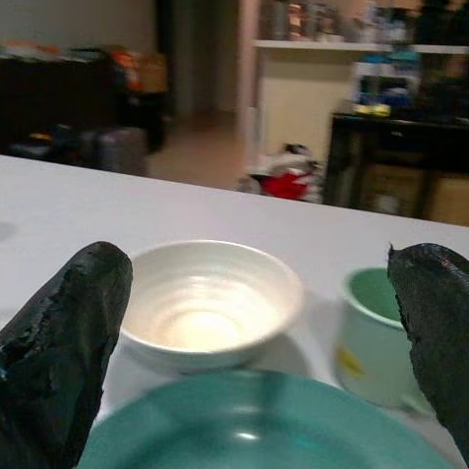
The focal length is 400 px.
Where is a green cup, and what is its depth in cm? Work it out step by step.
Pixel: (375, 370)
Opposite edges: (348, 276), (389, 406)
Apparent size = √((389 - 348)² + (406 - 276)²) = 136 px
True size ≈ 9.2 cm
Distance from the camera = focal length · true size / apparent size = 400 · 9.2 / 136 = 27.1 cm
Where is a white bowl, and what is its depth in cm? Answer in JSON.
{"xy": [208, 301], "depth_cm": 36.4}
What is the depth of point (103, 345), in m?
0.08
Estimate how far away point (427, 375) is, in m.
0.09
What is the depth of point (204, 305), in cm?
36.1
